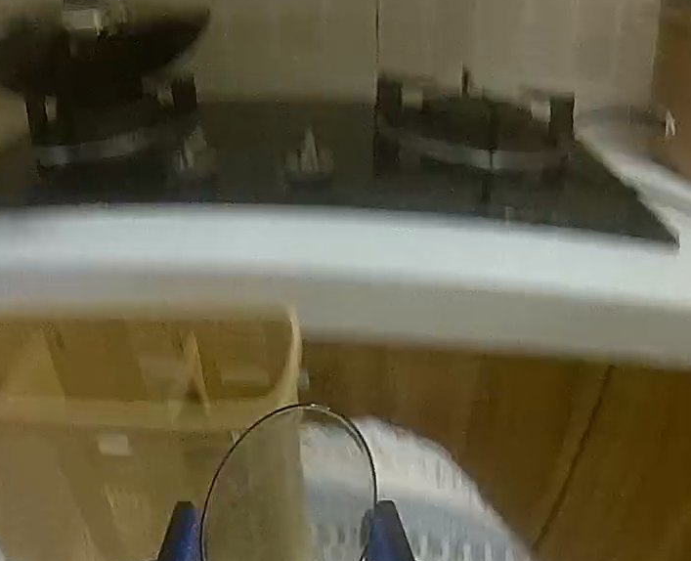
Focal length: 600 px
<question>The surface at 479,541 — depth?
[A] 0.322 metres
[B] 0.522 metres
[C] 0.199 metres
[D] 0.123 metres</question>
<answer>[A] 0.322 metres</answer>
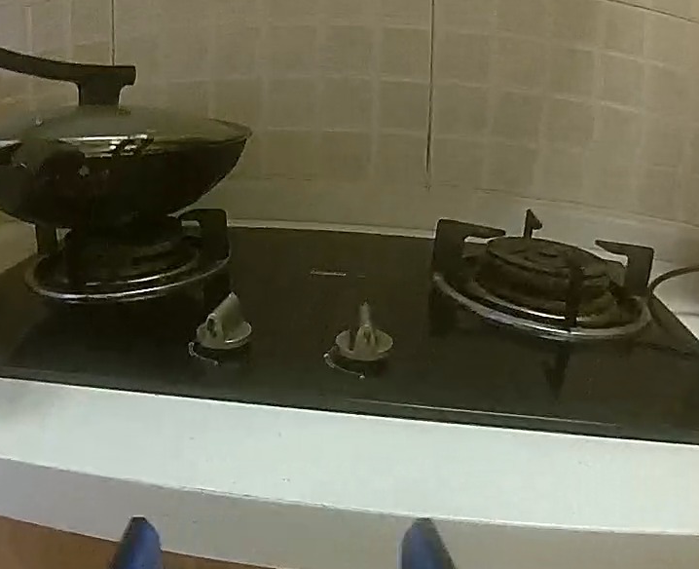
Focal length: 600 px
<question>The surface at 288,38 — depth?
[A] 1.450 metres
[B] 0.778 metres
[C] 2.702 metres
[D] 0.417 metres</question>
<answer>[B] 0.778 metres</answer>
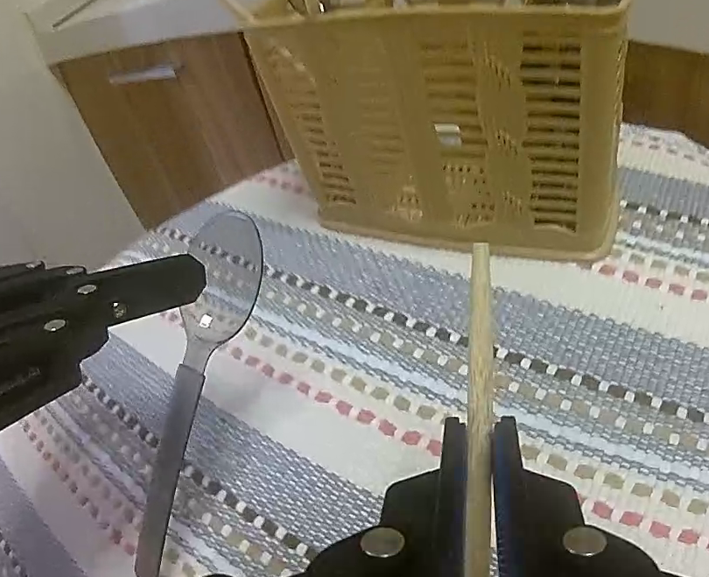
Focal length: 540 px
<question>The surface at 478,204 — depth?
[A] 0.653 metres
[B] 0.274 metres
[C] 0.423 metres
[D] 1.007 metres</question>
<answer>[B] 0.274 metres</answer>
